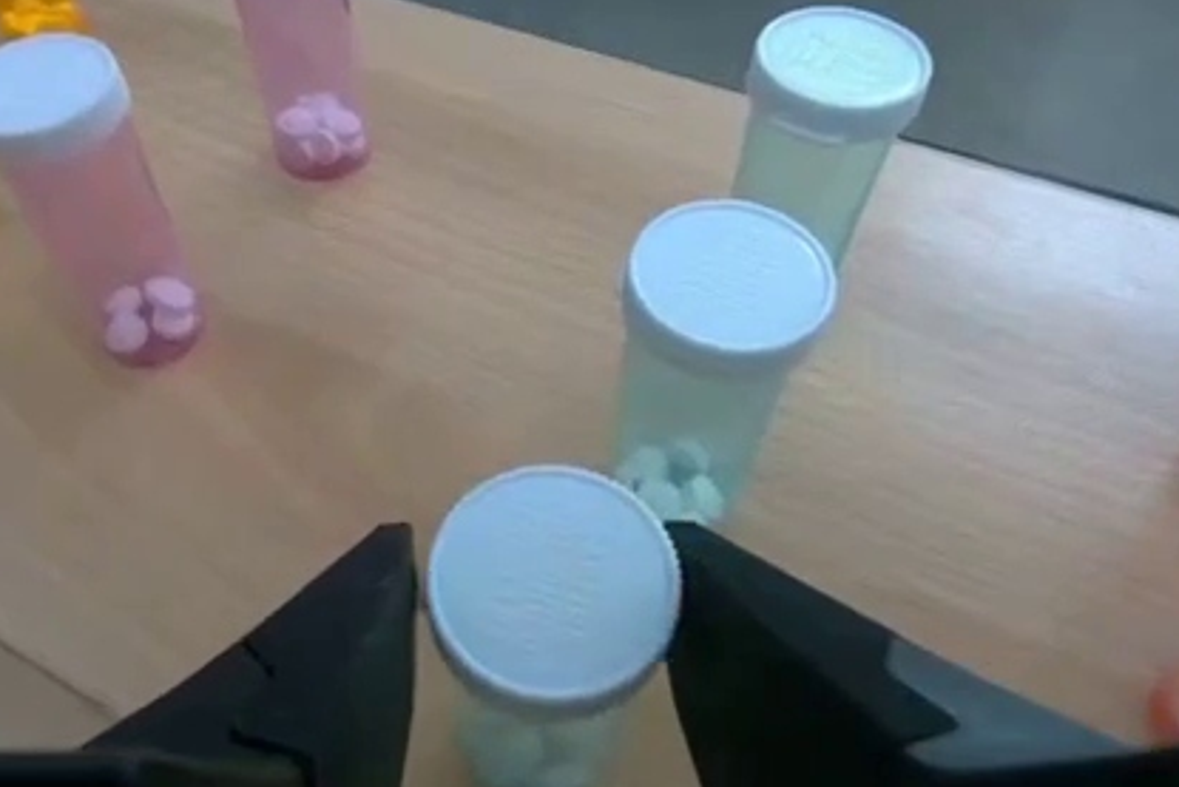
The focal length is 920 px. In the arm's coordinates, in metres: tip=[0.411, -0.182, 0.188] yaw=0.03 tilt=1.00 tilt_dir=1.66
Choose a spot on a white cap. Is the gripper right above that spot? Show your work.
White cap: pixel (549, 566)
Spot straight below the gripper: (554, 558)
Gap right in the picture ≈ -0.001 m
Gap up in the picture ≈ -0.009 m
Picture right, in the arm's axes = (cos(yaw), sin(yaw)) = (cos(0.03), sin(0.03)) = (1.000, 0.030)
Picture up, in the arm's axes = (-sin(yaw), cos(yaw)) = (-0.030, 1.000)
Move = gap right × picture right + gap up × picture up = -0.001 × (1.000, 0.030) + (-0.009) × (-0.030, 1.000) = (-0.001, -0.009) m
Target = tip + move = (0.411, -0.182) + (-0.001, -0.009) = (0.410, -0.191) m
Distance to move = √((-0.001)² + (-0.009)²) = 0.009 m
Lined up (within 0.02 m)? 0.009 < 0.02, so yes
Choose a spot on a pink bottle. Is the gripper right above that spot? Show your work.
Pink bottle: pixel (38, 100)
Spot straight below the gripper: (554, 558)
Gap right in the picture ≈ -0.077 m
Gap up in the picture ≈ 0.071 m
Picture right, in the arm's axes = (cos(yaw), sin(yaw)) = (cos(0.03), sin(0.03)) = (1.000, 0.030)
Picture up, in the arm's axes = (-sin(yaw), cos(yaw)) = (-0.030, 1.000)
Move = gap right × picture right + gap up × picture up = -0.077 × (1.000, 0.030) + 0.071 × (-0.030, 1.000) = (-0.079, 0.069) m
Target = tip + move = (0.411, -0.182) + (-0.079, 0.069) = (0.332, -0.113) m
Distance to move = √((-0.079)² + 0.069²) = 0.105 m
Lined up (within 0.02 m)? 0.105 ≥ 0.02, so no
